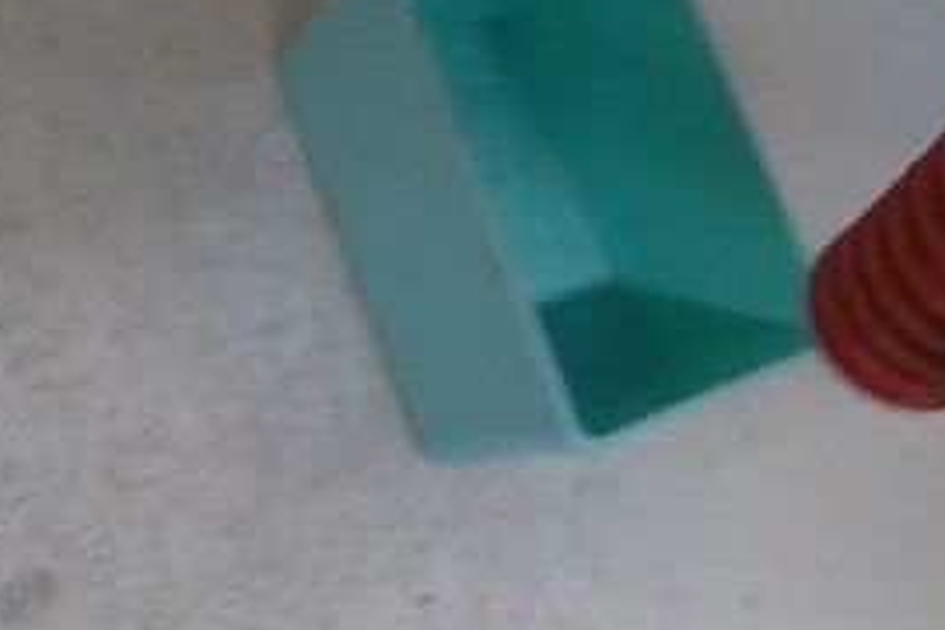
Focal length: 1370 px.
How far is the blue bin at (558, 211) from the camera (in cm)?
39.9
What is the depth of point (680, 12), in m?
0.397
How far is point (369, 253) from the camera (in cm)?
38.4
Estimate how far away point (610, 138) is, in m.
0.429
